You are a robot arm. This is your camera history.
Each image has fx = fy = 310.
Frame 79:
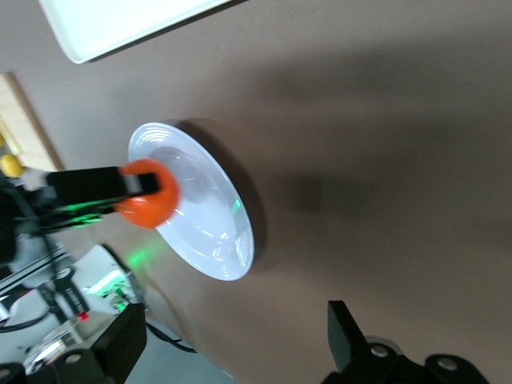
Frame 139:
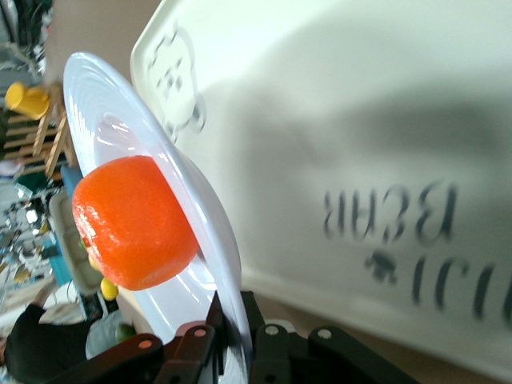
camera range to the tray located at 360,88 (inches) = 6
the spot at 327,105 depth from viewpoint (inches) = 7
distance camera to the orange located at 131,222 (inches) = 6
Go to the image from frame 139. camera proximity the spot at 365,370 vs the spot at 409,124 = spot at 365,370
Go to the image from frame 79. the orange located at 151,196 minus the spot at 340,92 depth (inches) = 4
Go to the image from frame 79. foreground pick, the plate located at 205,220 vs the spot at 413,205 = spot at 413,205
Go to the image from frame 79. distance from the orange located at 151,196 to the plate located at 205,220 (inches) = 4
